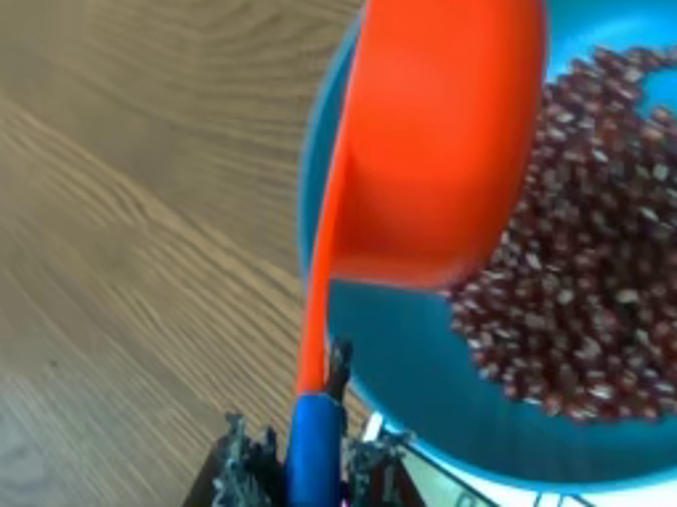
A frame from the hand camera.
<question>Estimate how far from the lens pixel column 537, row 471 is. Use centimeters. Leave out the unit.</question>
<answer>21.7</answer>
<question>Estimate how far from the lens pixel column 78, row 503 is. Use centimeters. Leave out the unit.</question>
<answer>46.5</answer>
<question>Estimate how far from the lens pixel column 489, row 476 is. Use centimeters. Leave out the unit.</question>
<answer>20.9</answer>
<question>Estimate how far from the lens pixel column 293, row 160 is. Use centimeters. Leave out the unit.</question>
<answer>42.3</answer>
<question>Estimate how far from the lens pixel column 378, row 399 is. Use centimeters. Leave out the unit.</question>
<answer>23.6</answer>
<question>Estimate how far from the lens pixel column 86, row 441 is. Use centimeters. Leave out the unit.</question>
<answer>47.2</answer>
